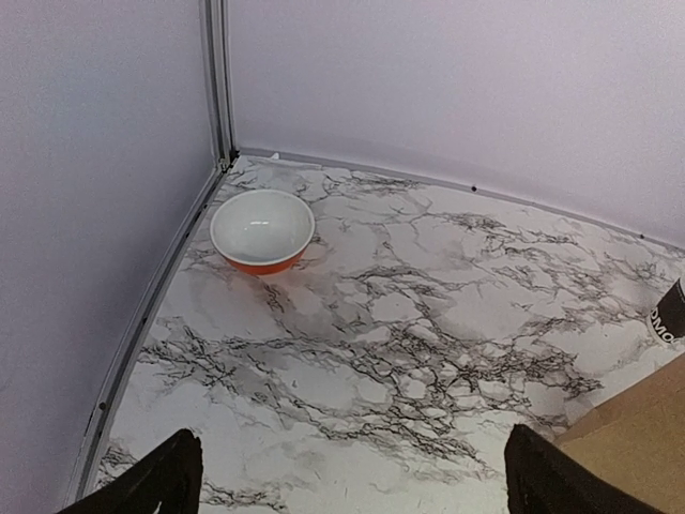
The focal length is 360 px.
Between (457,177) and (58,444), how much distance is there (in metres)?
0.68

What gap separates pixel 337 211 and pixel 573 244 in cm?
38.9

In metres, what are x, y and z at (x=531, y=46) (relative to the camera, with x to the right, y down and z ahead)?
(0.254, -0.303, 0.398)

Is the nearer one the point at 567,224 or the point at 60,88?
the point at 60,88

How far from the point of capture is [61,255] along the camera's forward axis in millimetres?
264

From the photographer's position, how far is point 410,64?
456 millimetres

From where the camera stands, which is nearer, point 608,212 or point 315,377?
point 315,377

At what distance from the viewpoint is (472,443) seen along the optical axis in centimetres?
31.5

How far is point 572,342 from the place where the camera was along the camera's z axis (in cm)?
40.0

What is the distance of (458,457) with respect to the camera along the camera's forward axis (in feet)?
1.00

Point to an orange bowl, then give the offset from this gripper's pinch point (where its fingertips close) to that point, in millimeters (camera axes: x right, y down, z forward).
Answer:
[262, 229], offset (-106, -95, 338)

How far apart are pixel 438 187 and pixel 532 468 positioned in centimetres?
52.5

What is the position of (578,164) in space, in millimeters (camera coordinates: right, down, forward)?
(394, -171, 520)

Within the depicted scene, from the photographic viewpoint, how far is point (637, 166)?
0.49m

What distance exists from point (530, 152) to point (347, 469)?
532 millimetres

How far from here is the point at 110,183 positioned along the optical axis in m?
0.32

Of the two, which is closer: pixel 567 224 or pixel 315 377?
pixel 315 377

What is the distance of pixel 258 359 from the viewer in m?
0.35
